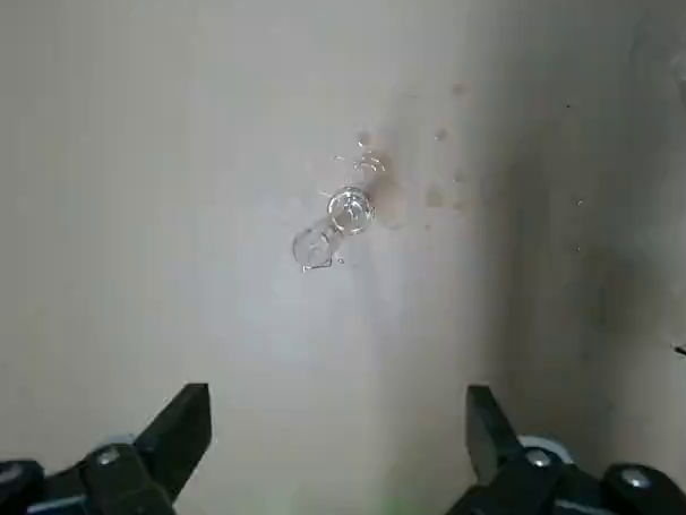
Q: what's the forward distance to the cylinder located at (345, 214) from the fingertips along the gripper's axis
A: Around 414 mm forward.
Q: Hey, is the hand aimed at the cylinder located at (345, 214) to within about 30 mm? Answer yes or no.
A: No
